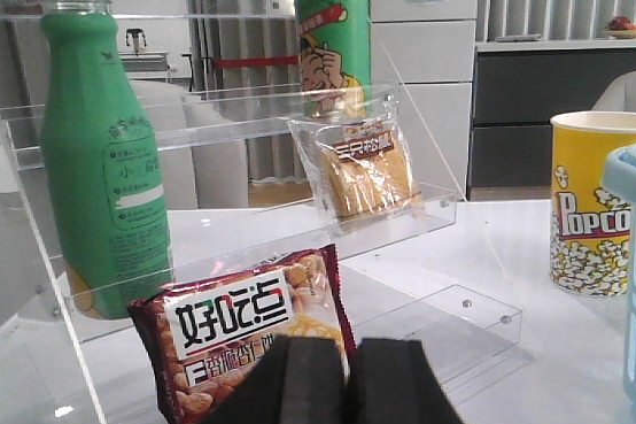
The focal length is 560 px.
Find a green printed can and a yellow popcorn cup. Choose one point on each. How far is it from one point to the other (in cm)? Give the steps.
Green printed can: pixel (333, 31), depth ≈ 48.8 cm
Yellow popcorn cup: pixel (591, 218), depth ≈ 56.2 cm
Difference in the image plane ≈ 29.9 cm
Depth difference = 56.2 − 48.8 = 7.4 cm
Straight-line distance = √(difference in the image plane² + depth difference²) = √(29.9² + 7.4²) = 30.8 cm
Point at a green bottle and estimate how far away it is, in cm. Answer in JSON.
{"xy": [99, 146], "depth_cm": 32.2}
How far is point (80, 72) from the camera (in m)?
0.318
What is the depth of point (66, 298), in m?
0.329
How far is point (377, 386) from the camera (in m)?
0.095
